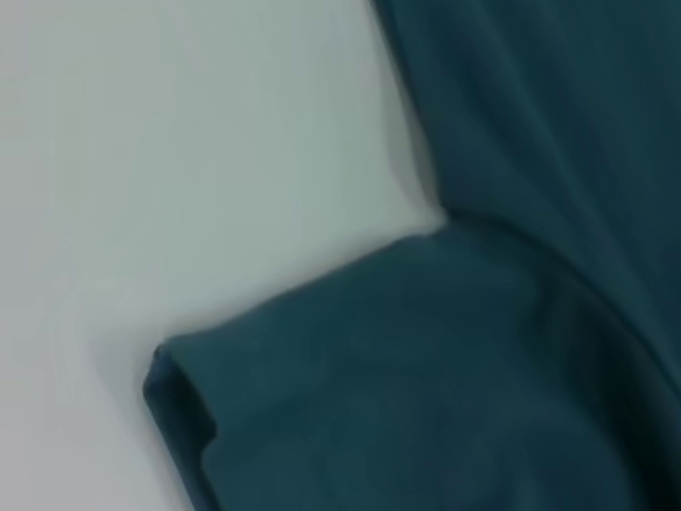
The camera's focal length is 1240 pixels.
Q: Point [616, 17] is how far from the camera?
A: Looks like 30.9 centimetres.
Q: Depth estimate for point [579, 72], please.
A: Estimated at 29.7 centimetres.
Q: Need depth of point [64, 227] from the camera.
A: It's about 23.6 centimetres away.
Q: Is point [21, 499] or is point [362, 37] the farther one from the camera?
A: Farther: point [362, 37]
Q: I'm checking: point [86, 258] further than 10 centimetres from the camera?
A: Yes
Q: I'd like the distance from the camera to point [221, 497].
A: Maybe 21.7 centimetres.
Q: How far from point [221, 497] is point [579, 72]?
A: Estimated: 14.0 centimetres.
